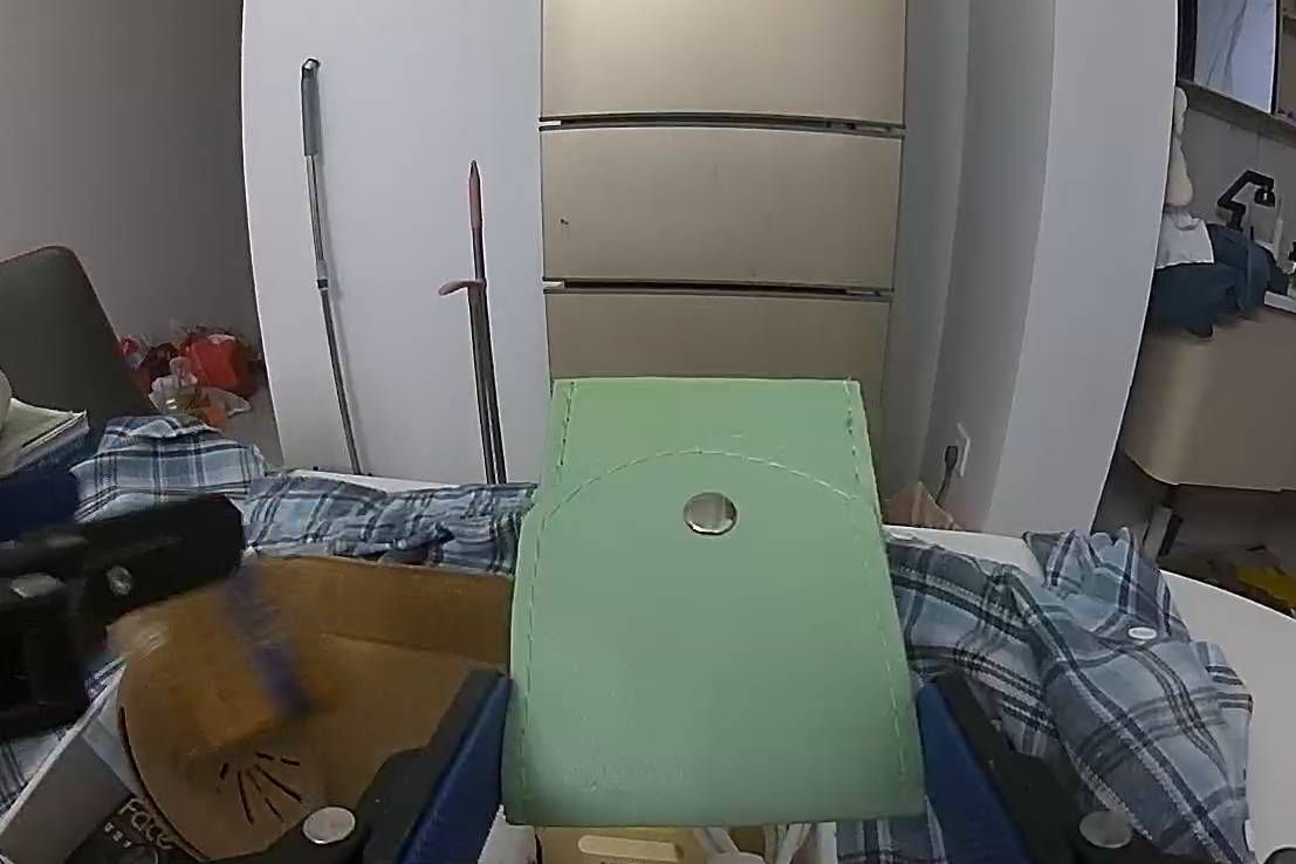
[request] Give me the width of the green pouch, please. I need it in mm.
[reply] 68
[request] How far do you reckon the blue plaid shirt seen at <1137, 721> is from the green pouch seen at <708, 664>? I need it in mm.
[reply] 167
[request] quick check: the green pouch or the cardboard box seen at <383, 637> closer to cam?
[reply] green pouch
